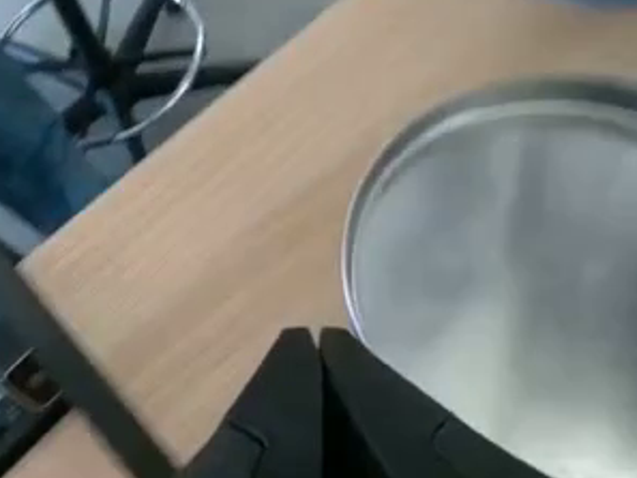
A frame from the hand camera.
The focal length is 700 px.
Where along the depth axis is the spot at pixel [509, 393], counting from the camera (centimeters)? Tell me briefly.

19.2 cm.

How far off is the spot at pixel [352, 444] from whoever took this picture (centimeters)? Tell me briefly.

Roughly 7.7 cm from the viewpoint.

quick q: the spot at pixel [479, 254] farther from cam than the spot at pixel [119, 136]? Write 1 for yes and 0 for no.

0

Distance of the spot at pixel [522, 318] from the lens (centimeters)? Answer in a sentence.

That's 20.2 cm.

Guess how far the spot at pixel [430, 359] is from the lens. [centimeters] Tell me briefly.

19.9 cm, roughly.

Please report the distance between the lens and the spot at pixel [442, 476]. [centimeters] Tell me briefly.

6.3 cm or so.

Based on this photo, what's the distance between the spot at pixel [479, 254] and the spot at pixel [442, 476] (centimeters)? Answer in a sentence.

My estimate is 15.5 cm.

